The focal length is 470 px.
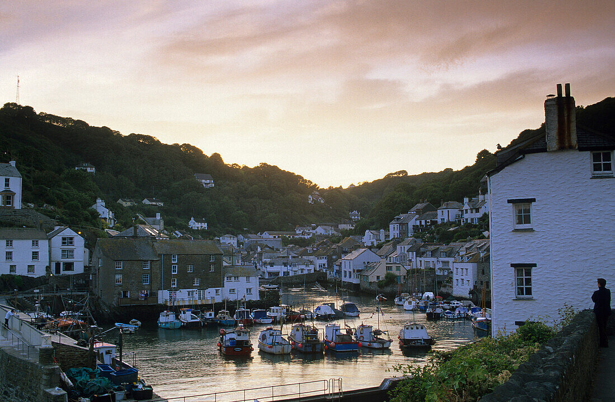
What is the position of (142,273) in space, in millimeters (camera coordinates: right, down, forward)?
(-17584, 7792, 50000)

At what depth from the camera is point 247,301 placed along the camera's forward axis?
54688mm

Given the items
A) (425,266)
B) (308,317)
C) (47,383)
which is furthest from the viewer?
(425,266)

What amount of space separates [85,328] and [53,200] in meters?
45.3

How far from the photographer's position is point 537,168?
60.0ft

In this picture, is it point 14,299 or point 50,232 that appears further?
point 50,232

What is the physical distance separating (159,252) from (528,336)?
45155mm

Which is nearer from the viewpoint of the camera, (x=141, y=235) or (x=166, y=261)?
(x=166, y=261)

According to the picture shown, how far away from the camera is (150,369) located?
29922 mm

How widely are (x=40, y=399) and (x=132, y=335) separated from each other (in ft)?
90.2

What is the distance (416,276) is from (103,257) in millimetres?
42770

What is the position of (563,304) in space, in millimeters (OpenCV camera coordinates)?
(9527, 3863, 17438)

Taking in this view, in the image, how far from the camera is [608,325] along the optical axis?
14078 mm

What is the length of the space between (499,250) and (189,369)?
21.1 meters

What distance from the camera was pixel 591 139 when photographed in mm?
17875

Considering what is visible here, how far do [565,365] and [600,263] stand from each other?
42.8 ft

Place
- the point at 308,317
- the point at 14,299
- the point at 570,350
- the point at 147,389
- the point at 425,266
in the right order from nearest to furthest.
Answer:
the point at 570,350
the point at 147,389
the point at 14,299
the point at 308,317
the point at 425,266

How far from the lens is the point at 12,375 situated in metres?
17.2

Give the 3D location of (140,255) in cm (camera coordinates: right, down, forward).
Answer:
(-1802, 595, 5056)

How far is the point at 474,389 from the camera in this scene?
7.26m

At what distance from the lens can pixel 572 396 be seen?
22.0 ft

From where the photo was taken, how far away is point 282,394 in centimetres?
2430

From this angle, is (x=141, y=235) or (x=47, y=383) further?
(x=141, y=235)
